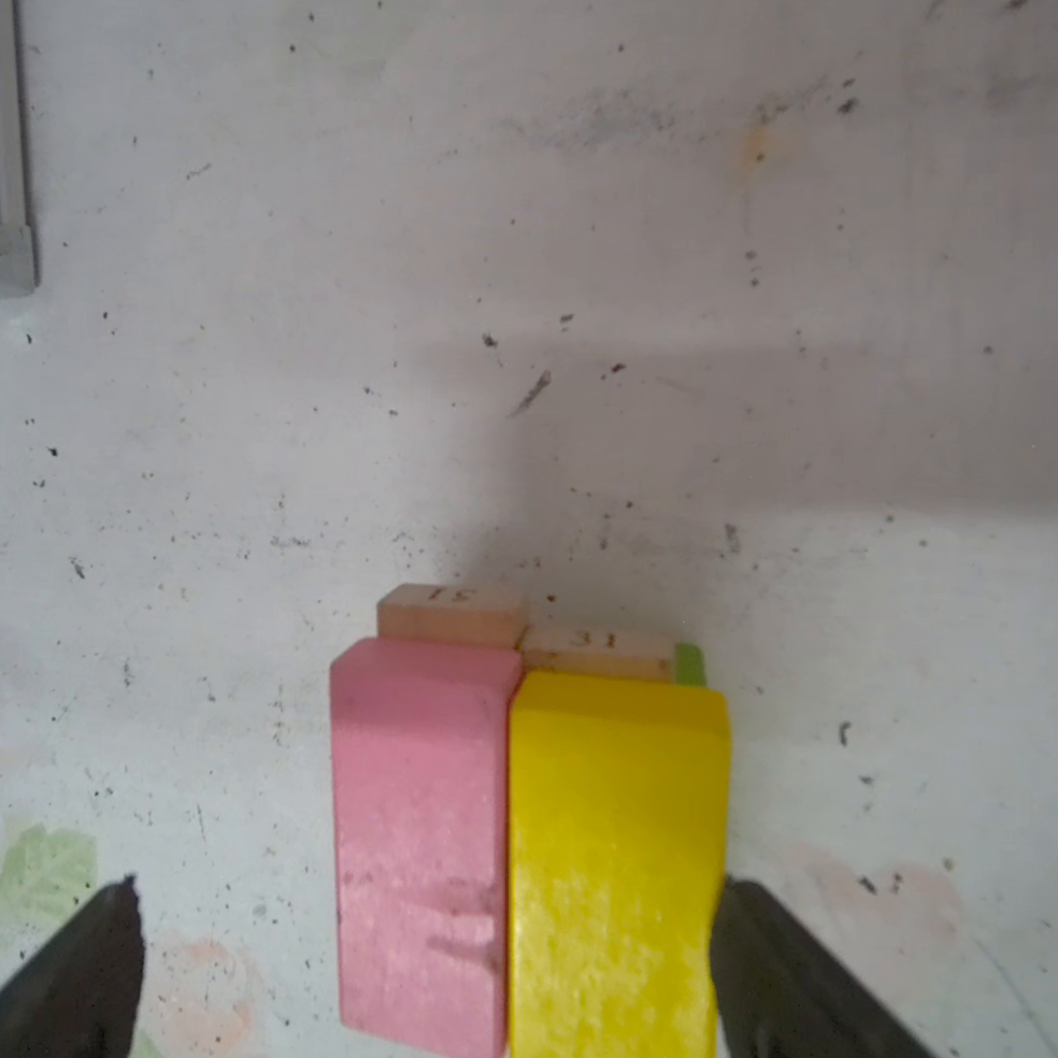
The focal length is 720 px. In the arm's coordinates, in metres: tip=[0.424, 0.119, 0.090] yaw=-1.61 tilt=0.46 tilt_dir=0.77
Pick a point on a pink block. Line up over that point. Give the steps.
Pink block: pixel (423, 700)
Spot straight below the gripper: (457, 851)
Error right in the image ≈ -0.006 m
Error up in the image ≈ 0.022 m
Image right, in the arm's axes = (cos(yaw), sin(yaw)) = (cos(-1.61), sin(-1.61)) = (-0.039, -0.999)
Image up, in the arm's axes = (-sin(yaw), cos(yaw)) = (0.999, -0.039)
Move = error right × image right + error up × image up = -0.006 × (-0.039, -0.999) + 0.022 × (0.999, -0.039) = (0.022, 0.005) m
Goal = tip + move = (0.424, 0.119) + (0.022, 0.005) = (0.446, 0.124) m
Length of the move = √(0.022² + 0.005²) = 0.023 m
Lined up before the move (within 0.02 m)? 0.023 ≥ 0.02, so no
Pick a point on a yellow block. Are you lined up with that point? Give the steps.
Yellow block: pixel (616, 758)
Spot straight below the gripper: (457, 851)
Error right in the image ≈ 0.022 m
Error up in the image ≈ 0.017 m
Image right, in the arm's axes = (cos(yaw), sin(yaw)) = (cos(-1.61), sin(-1.61)) = (-0.039, -0.999)
Image up, in the arm's axes = (-sin(yaw), cos(yaw)) = (0.999, -0.039)
Move = error right × image right + error up × image up = 0.022 × (-0.039, -0.999) + 0.017 × (0.999, -0.039) = (0.016, -0.023) m
Goal = tip + move = (0.424, 0.119) + (0.016, -0.023) = (0.440, 0.096) m
Length of the move = √(0.016² + (-0.023)²) = 0.028 m
Lined up (within 0.02 m)? 0.028 ≥ 0.02, so no
